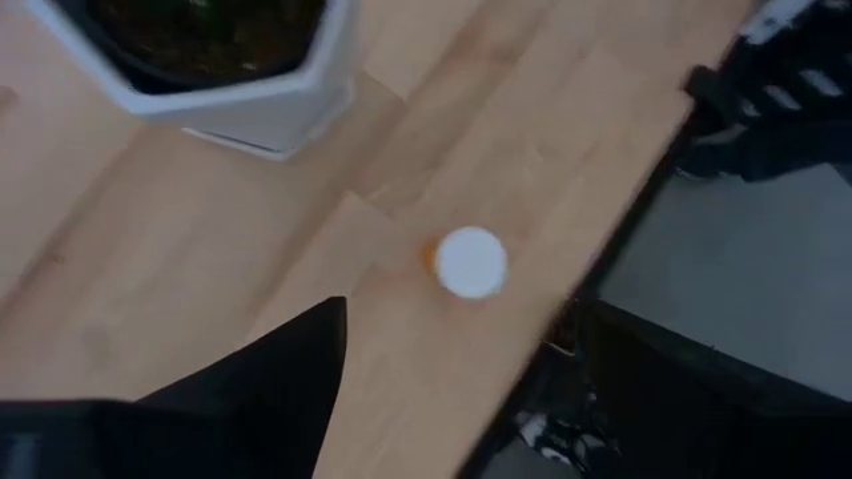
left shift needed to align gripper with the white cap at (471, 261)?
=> No.
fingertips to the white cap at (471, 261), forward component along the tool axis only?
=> Roughly 0.159 metres.
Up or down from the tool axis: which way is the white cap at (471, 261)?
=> Down.
